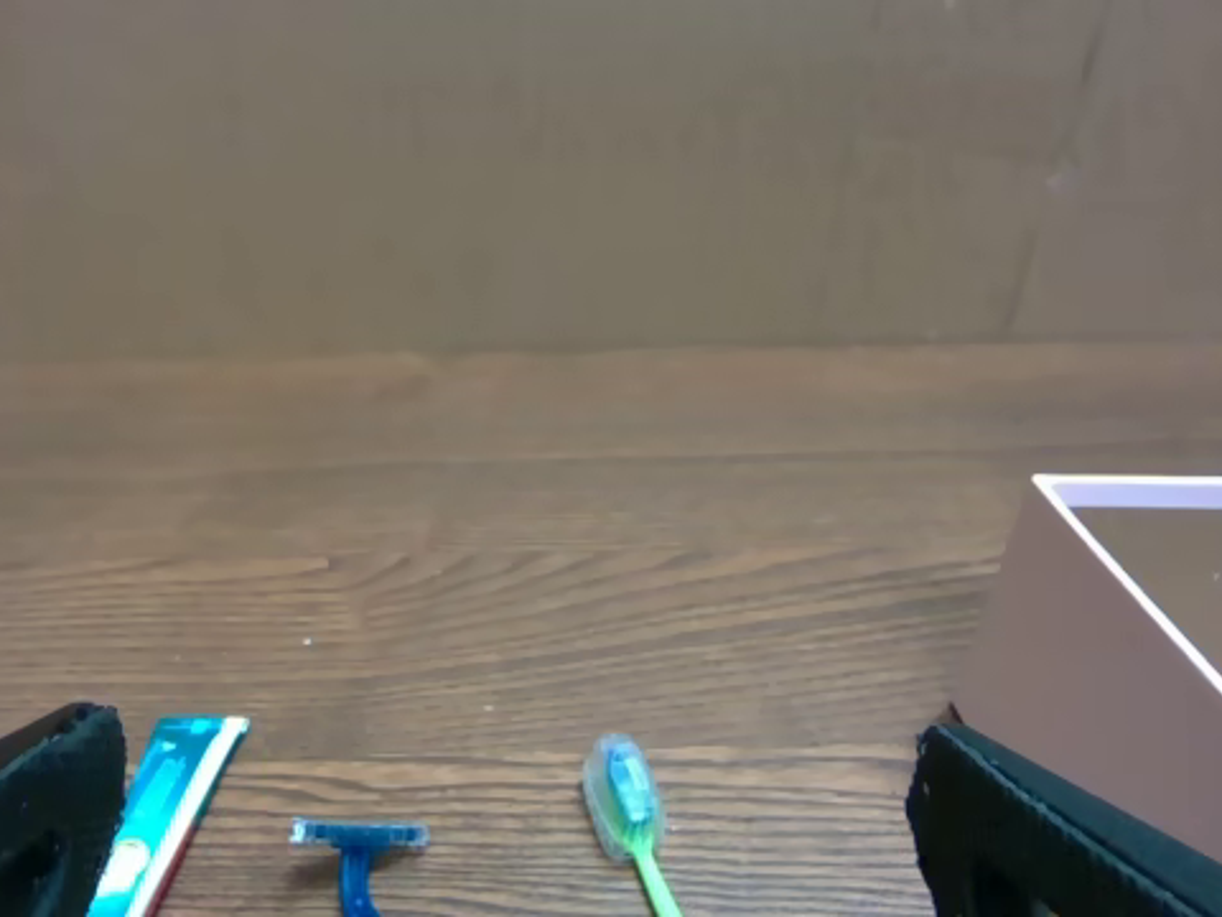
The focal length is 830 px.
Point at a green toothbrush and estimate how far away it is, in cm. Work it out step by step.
Pixel: (617, 780)
Opposite edges: (599, 840), (661, 819)
Size in the image = sqrt((661 - 599)^2 + (840 - 819)^2) = 65 px
True size ≈ 2.1 cm
Depth = focal length * true size / size in the image = 830 * 2.1 / 65 = 26.8 cm
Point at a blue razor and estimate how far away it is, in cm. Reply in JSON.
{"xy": [362, 841], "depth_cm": 25.3}
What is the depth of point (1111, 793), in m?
0.223
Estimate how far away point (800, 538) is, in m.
0.407
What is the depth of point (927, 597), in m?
0.369
